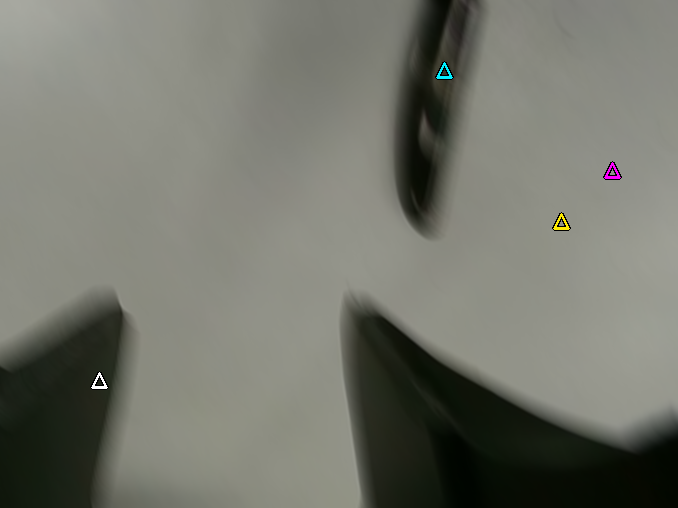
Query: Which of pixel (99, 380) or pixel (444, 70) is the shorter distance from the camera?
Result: I'd say pixel (99, 380).
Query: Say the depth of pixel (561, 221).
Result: Somewhere near 10.0 inches.
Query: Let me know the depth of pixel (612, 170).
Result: I'd estimate 9.5 inches.
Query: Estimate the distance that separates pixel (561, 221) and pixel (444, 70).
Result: Around 3.3 inches.
